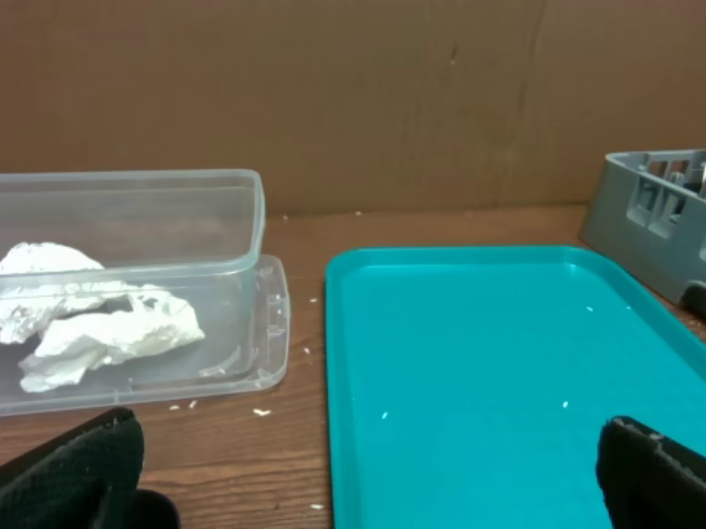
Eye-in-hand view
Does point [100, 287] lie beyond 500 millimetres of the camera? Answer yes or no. No.
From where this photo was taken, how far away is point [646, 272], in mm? 489 millimetres, roughly.
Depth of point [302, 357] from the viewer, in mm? Around 375 millimetres.
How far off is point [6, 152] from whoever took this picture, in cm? That's 54.6 centimetres.
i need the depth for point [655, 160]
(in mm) 563 millimetres.
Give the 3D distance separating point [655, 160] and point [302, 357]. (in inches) roughly 19.3 inches
